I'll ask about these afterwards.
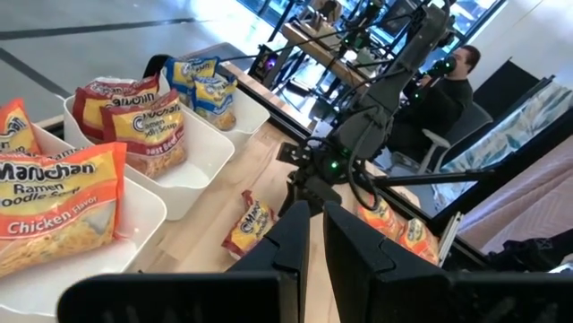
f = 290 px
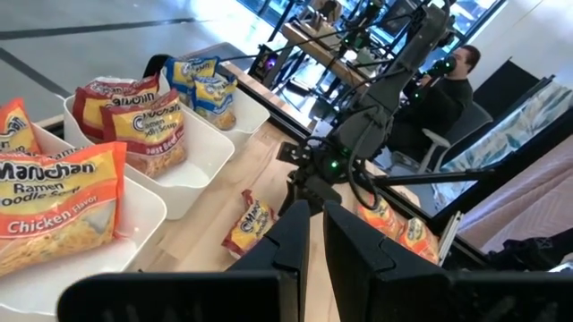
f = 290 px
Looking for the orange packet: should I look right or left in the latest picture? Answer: Left
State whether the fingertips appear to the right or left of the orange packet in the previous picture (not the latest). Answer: Right
